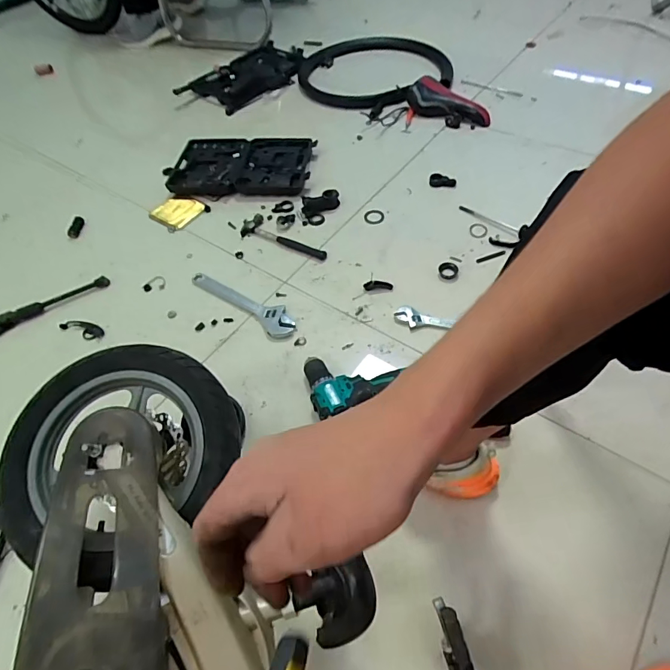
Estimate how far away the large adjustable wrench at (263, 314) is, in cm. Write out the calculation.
Edges: (200, 273), (291, 336)
True size across the view ~ 23.9 cm
Size in pixels = sqrt((291 - 200)**2 + (336 - 273)**2) = 111 px
Focal length ~ 430 px
Depth = focal length * true size / size in pixels = 430 * 23.9 / 111 = 92.6 cm
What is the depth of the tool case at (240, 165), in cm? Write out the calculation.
Edges: (165, 169), (309, 169)
True size across the view ~ 39.7 cm
Size in pixels = 309 - 165 = 144 px
Depth = focal length * true size / size in pixels = 430 * 39.7 / 144 = 118.5 cm
